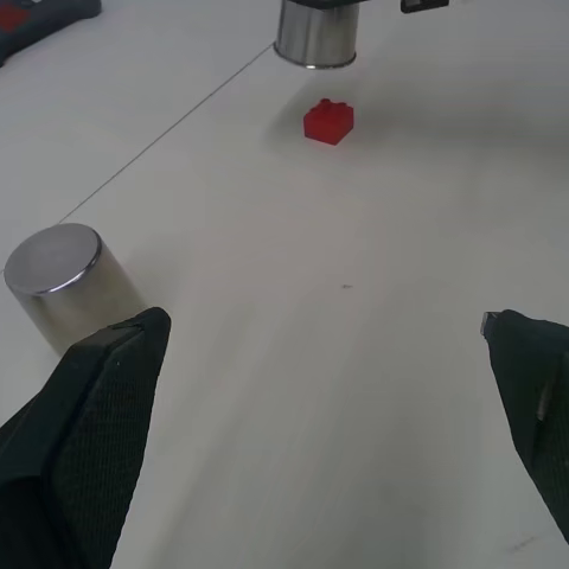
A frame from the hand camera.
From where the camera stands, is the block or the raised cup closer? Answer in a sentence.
The nearer one is the raised cup.

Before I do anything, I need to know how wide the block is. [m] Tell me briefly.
Just about 0.04 m.

